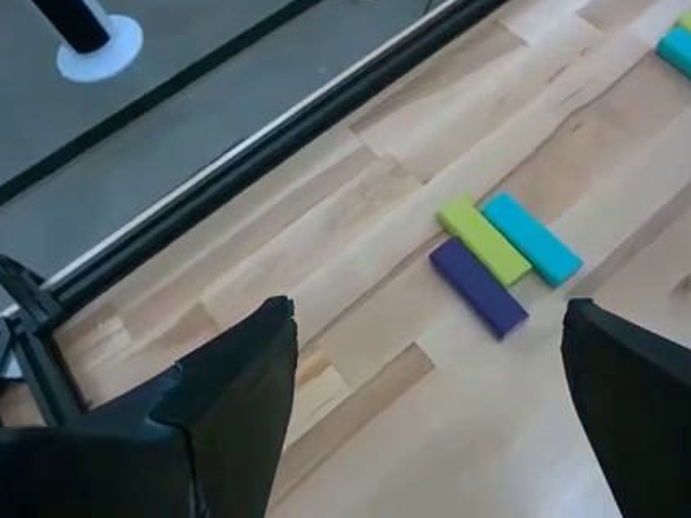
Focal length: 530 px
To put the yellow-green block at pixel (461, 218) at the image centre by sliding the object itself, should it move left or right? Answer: left
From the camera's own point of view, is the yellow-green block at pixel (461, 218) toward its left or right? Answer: right
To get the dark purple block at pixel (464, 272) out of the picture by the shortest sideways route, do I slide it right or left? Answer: right
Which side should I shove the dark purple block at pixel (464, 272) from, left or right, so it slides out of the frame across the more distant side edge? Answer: right
